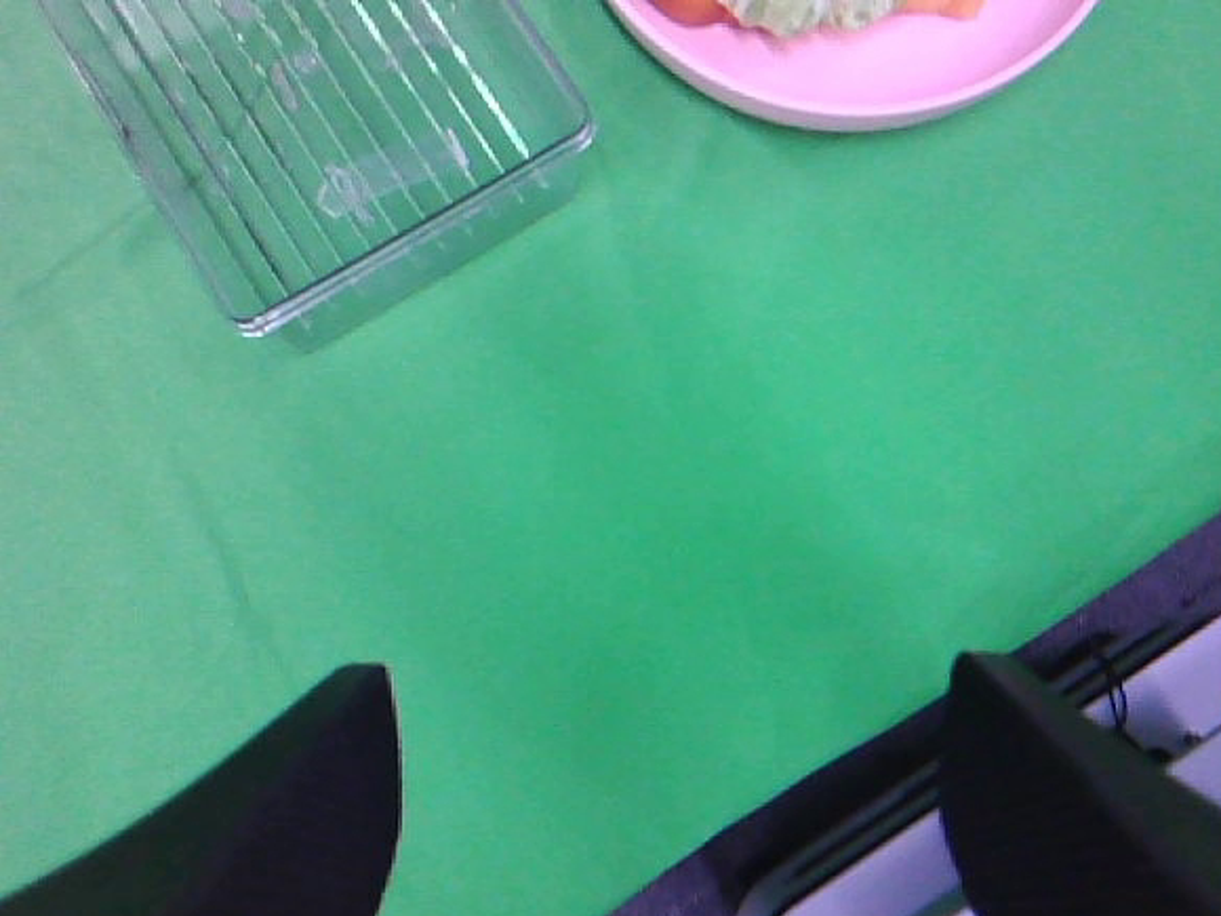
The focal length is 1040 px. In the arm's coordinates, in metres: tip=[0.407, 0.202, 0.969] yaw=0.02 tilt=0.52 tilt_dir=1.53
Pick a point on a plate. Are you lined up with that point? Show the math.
Plate: at (904, 72)
Going straight down, the gripper lands at: (626, 661)
Gap right in the picture ≈ 0.100 m
Gap up in the picture ≈ 0.219 m
Picture right, in the arm's axes = (cos(yaw), sin(yaw)) = (cos(0.02), sin(0.02)) = (1.000, 0.020)
Picture up, in the arm's axes = (-sin(yaw), cos(yaw)) = (-0.020, 1.000)
Move = gap right · picture right + gap up · picture up = 0.100 · (1.000, 0.020) + 0.219 · (-0.020, 1.000) = (0.096, 0.221) m
Goal = tip + move = (0.407, 0.202) + (0.096, 0.221) = (0.503, 0.423) m
Distance to move = √(0.096² + 0.221²) = 0.241 m
Lined up (within 0.02 m)? 0.241 ≥ 0.02, so no
